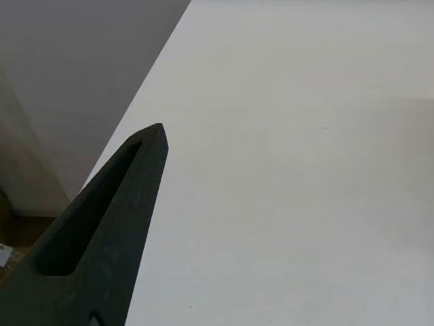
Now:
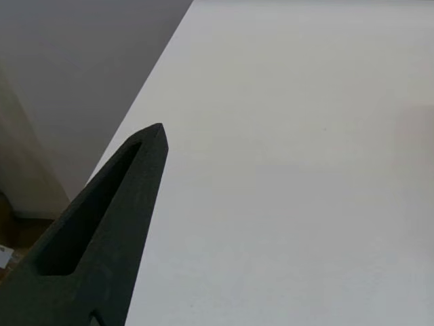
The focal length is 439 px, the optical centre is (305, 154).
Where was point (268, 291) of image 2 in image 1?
[268, 291]
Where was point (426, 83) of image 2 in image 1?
[427, 82]
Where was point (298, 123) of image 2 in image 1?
[297, 122]
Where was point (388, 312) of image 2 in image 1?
[388, 312]
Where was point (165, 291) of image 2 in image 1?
[163, 291]
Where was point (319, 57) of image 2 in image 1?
[319, 55]
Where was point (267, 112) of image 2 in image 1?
[267, 110]
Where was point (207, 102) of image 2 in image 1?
[207, 100]
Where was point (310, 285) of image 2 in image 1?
[310, 285]
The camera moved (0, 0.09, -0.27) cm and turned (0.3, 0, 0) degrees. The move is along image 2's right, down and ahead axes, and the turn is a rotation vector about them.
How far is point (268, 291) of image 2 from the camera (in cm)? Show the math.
Same point in image 1: (268, 291)
Lens distortion: small
With the camera's turn undone = (268, 291) rotated by (-0.3, 0, 0) degrees = (268, 294)
Shift in y = 294 - 291 = 3 px, too small to triangulate
Depth by eye ≈ 31.9 cm
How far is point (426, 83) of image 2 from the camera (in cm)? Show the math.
Same point in image 1: (427, 82)
Lens distortion: small
With the camera's turn undone = (427, 82) rotated by (-0.3, 0, 0) degrees = (427, 84)
Shift in x = 427 - 426 = 1 px, too small to triangulate
Depth by eye ≈ 53.6 cm
